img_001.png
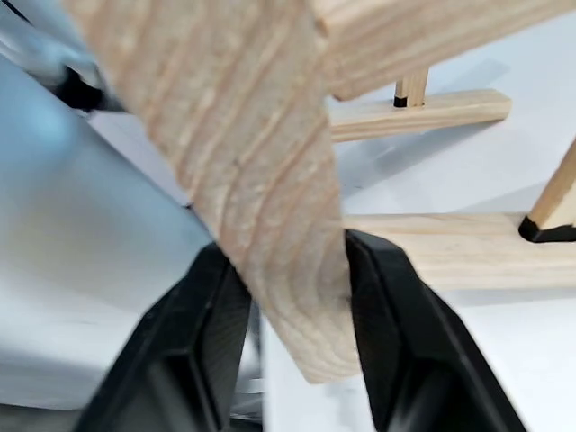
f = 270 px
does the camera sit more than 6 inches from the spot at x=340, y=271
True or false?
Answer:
false
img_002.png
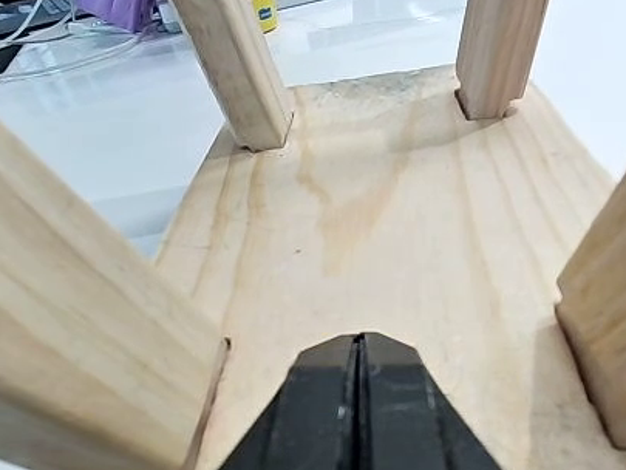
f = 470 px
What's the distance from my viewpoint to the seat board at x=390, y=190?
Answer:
It's roughly 6.1 inches from the lens.
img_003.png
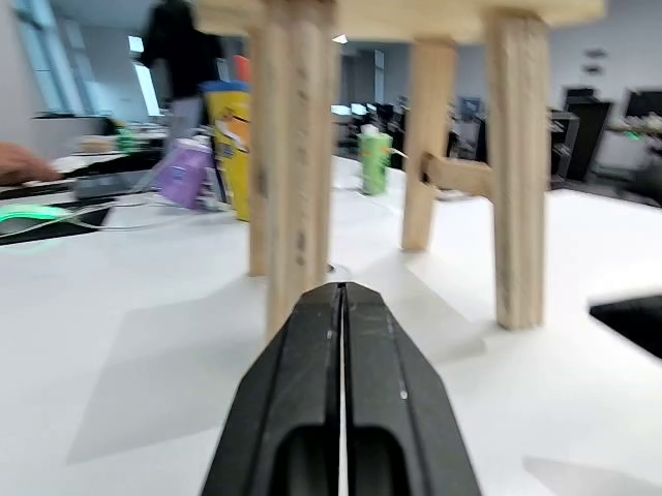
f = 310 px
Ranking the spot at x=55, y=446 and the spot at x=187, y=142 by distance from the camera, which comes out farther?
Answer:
The spot at x=187, y=142.
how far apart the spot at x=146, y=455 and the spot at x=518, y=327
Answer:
About 10.4 inches apart.
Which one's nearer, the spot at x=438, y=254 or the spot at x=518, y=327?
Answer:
Closer: the spot at x=518, y=327
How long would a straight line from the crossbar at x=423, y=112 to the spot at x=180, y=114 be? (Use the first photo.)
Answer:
Around 10.5 inches.
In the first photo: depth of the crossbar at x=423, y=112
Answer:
Around 10.2 inches.
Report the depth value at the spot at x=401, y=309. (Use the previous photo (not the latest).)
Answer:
I'd say 4.3 inches.
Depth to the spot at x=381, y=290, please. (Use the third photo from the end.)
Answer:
Somewhere near 2.4 inches.
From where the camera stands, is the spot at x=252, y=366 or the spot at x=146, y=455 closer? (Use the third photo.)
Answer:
Pretty sure it's the spot at x=252, y=366.
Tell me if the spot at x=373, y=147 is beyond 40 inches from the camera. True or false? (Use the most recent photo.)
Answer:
false
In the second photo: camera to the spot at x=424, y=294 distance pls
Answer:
I'd estimate 4.5 inches.
